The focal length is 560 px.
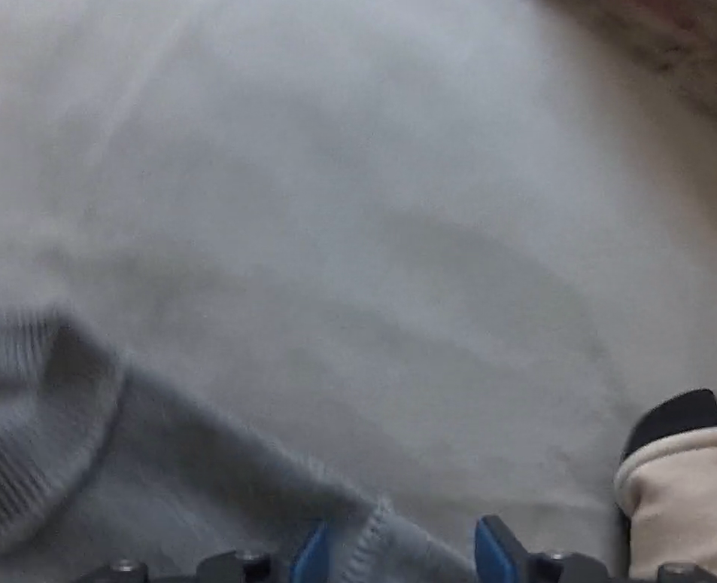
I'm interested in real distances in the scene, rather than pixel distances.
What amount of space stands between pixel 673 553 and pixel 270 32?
0.310 metres

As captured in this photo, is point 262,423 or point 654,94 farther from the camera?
point 654,94

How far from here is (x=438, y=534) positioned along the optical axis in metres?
0.174

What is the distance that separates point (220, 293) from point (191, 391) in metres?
0.037

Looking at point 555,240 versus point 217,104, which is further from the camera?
point 555,240

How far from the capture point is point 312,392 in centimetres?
18.5

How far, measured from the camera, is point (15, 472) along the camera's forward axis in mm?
132

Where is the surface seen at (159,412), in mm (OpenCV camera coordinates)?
(-60, 34, 159)

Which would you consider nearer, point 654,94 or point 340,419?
point 340,419

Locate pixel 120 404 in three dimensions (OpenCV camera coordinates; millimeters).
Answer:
(-71, 31, 156)

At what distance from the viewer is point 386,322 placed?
0.212 m

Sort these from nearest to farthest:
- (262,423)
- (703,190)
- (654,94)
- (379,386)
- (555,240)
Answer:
(262,423) < (379,386) < (555,240) < (703,190) < (654,94)

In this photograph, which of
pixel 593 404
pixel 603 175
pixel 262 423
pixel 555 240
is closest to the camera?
pixel 262 423

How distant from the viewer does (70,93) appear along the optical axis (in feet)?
0.695

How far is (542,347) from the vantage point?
0.238m

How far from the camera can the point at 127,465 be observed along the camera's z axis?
5.87 inches

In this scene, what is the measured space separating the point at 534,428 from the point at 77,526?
0.171m

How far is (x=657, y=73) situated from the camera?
54.2 centimetres

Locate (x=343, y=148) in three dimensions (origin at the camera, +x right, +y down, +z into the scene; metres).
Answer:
(-0.007, -0.066, 0.254)

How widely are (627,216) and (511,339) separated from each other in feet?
0.534

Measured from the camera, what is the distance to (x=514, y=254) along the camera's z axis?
263 mm

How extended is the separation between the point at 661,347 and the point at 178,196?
25.4cm

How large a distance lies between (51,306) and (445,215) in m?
0.171
